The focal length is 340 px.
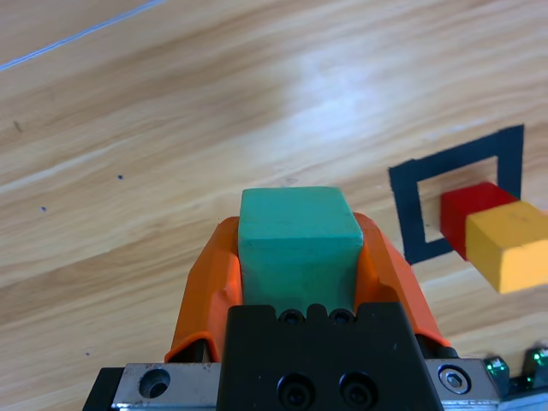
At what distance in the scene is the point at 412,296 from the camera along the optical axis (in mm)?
93

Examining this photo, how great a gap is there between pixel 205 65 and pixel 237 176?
79 millimetres

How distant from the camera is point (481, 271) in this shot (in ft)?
0.760

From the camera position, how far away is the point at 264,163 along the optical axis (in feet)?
0.811

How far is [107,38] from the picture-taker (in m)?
0.201

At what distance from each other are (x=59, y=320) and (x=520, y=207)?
390mm

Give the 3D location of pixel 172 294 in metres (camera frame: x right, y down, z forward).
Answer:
(-0.091, 0.078, 0.304)

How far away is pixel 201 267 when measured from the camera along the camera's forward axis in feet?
0.352

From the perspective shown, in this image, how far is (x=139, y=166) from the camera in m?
0.242

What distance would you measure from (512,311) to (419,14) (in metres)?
0.311

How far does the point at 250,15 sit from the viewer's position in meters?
0.200

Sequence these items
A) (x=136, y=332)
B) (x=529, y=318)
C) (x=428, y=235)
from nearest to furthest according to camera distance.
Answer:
1. (x=428, y=235)
2. (x=136, y=332)
3. (x=529, y=318)

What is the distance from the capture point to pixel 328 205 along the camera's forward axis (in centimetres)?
12.5

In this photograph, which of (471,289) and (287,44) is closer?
(287,44)

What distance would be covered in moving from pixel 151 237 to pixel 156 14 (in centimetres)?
16.0

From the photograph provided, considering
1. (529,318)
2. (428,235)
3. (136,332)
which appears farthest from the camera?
(529,318)

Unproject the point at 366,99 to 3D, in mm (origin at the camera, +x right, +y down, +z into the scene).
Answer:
(64, -74, 229)

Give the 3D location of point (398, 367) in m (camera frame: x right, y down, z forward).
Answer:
(0.025, 0.031, 0.065)

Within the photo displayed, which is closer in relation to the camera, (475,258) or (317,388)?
(317,388)

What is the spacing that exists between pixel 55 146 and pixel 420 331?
250mm

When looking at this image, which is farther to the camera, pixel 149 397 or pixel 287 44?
pixel 287 44

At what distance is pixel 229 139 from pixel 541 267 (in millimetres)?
218

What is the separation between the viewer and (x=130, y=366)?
0.077 metres
